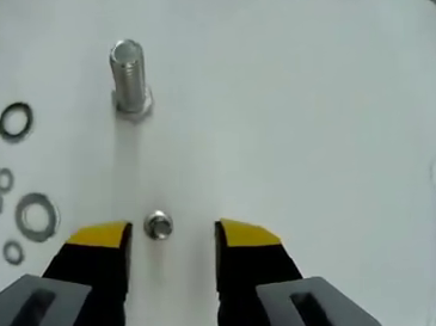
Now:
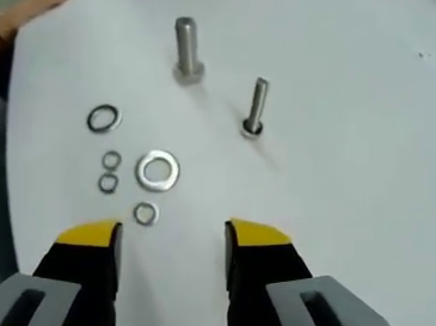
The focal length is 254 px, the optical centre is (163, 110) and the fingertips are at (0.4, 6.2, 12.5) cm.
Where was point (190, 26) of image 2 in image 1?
[132, 65]
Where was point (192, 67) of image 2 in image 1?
[129, 107]
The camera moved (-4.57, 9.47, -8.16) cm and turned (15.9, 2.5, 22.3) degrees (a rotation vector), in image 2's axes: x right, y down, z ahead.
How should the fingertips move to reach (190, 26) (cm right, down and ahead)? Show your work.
Match in image 1: (132, 65)
Lens distortion: small
With the camera's turn undone = (132, 65) rotated by (-15.9, -2.5, -22.3) degrees = (120, 152)
Disparity in y = 152 − 26 = 126 px
Pixels from centre = 152 − 110 = 42 px
Depth = (focal length × move down − pixels from centre × move ahead) ÷ disparity = (254 × 9.47 − 42 × (-8.16)) ÷ 126 = (2405.38 − (-342.72)) ÷ 126 = 2748.1 ÷ 126 = 21.8 cm
Right of the camera ≈ 2.4 cm
Down from the camera ≈ -7.6 cm
Offset = (right, down, depth) − fingertips = (2.4, -7.6, 21.8) − (0.4, 6.2, 12.5) = (2.0, -13.8, 9.3) cm
Would the fingertips close on that exact spot? no
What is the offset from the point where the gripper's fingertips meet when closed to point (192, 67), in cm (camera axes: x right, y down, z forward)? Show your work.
Match in image 1: (129, 107)
Lens distortion: small
With the camera's turn undone = (129, 107) rotated by (-15.9, -2.5, -22.3) degrees = (132, 194)
Disparity in y = 194 − 67 = 127 px
Pixels from centre = 194 − 110 = 84 px
Depth = (focal length × move down − pixels from centre × move ahead) ÷ disparity = (254 × 9.47 − 84 × (-8.16)) ÷ 127 = (2405.38 − (-685.44)) ÷ 127 = 3090.82 ÷ 127 = 24.3 cm
Right of the camera ≈ 2.8 cm
Down from the camera ≈ -4.3 cm
Offset = (right, down, depth) − fingertips = (2.8, -4.3, 24.3) − (0.4, 6.2, 12.5) = (2.4, -10.5, 11.8) cm
Would the fingertips close on that exact spot? no
